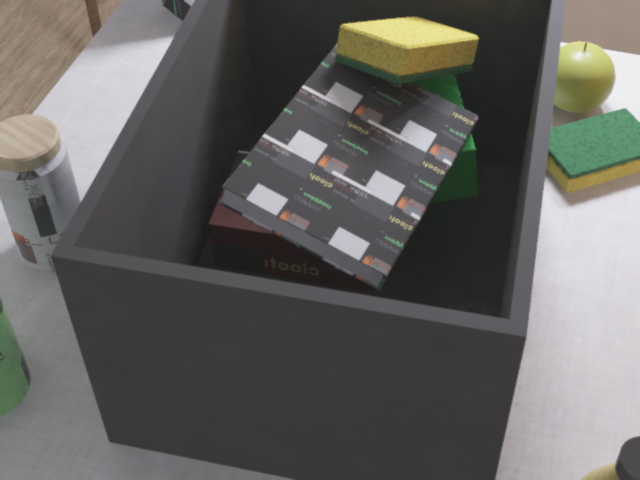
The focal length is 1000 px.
Q: What's the distance from my viewpoint to the spot at (631,118)?
A: 1.017 m
Q: Estimate the distance between the camera and the jar at (36,186).
A: 0.836 m
Q: distance the sponge at (594,150) and the jar at (36,186)
A: 0.531 m
Q: Is the spot at (338,158) less than 1 m from the camera? Answer yes or no.
A: yes
Q: quick check: the book at (350,168) or the sponge at (594,150) closer to cam?
A: the book
